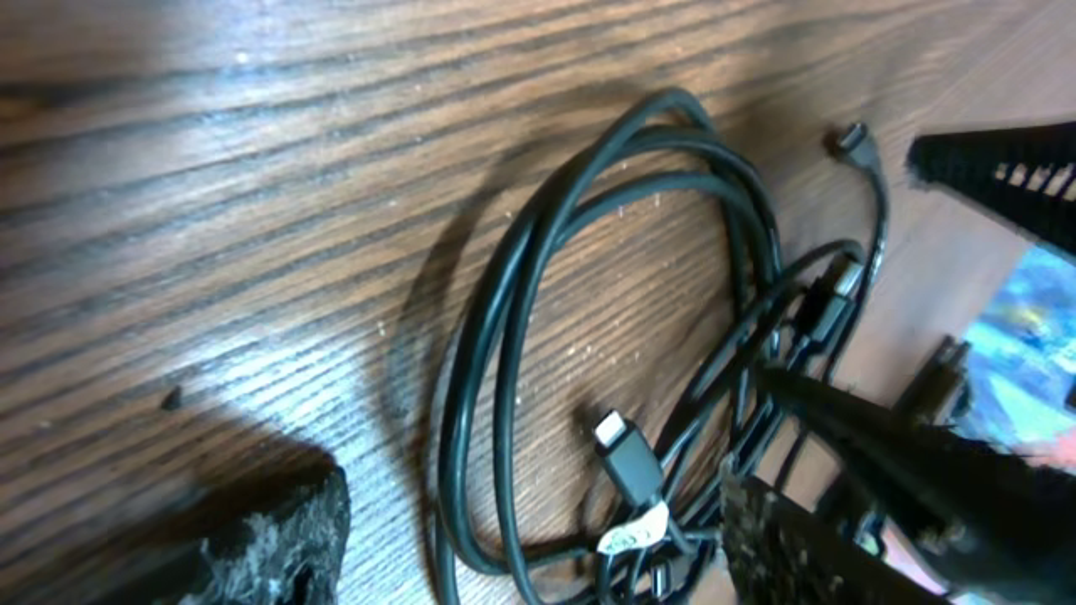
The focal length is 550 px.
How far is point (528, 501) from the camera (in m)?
0.138
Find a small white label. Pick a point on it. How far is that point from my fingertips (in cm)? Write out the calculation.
Where the fingertips would meet: pixel (534, 497), depth: about 9.5 cm
Small white label: pixel (641, 531), depth: about 16.2 cm
Ahead = object depth - fingertip depth = 16.2 - 9.5 = 6.7 cm
Right of the fingertips: about 3.1 cm
Down from the fingertips: about 3.4 cm
Distance = sqrt(ahead^2 + right^2 + down^2) = sqrt(6.7^2 + 3.1^2 + 3.4^2) = 8.1 cm
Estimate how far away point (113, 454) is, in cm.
7.0
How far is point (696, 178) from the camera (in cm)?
12.7
